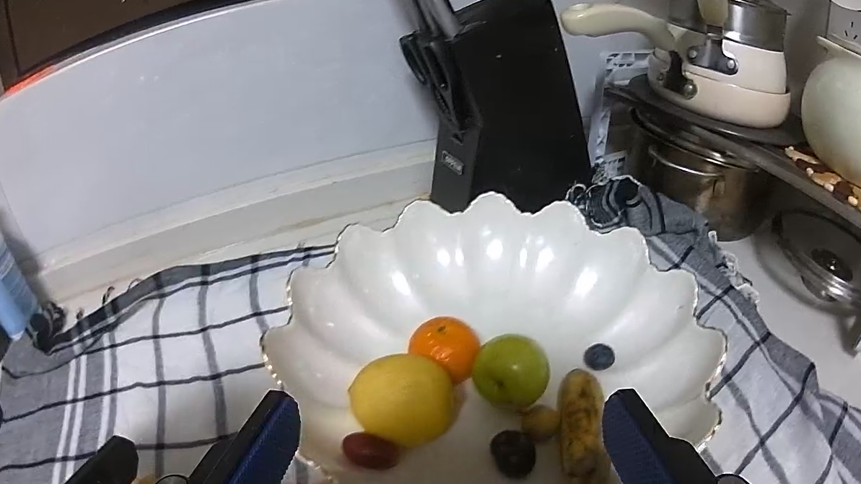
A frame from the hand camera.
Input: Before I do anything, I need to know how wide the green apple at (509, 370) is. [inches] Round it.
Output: 2 in
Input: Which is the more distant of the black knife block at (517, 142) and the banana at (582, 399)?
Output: the black knife block
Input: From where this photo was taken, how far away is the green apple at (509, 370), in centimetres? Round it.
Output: 26 cm
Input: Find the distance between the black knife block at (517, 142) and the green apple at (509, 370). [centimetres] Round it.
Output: 23 cm
